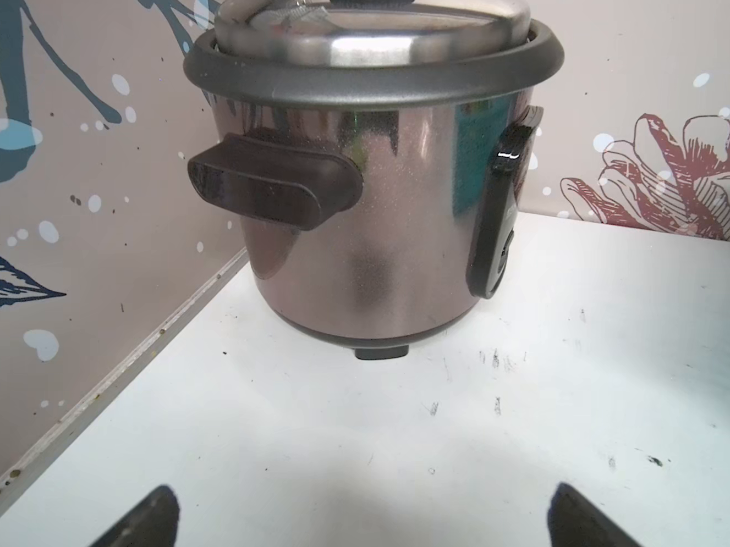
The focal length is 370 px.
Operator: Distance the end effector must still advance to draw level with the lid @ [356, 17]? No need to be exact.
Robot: Approximately 5 in
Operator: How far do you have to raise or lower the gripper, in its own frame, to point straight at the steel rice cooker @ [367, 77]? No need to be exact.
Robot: 4 in up
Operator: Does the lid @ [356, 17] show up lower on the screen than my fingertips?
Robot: No
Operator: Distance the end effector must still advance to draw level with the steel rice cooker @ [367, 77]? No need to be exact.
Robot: Approximately 4 in
